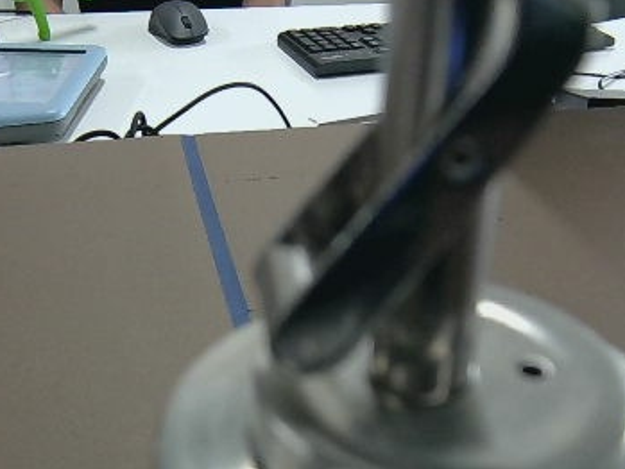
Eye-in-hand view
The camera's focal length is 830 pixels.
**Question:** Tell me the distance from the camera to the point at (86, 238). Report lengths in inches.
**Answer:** 18.6 inches

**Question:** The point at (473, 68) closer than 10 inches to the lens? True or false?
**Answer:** true

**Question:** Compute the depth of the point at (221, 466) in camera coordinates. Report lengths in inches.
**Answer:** 5.7 inches

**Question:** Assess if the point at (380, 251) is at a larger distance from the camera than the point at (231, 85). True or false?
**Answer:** false

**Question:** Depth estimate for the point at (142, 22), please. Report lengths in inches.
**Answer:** 46.6 inches

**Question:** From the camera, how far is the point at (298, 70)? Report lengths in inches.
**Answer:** 40.5 inches

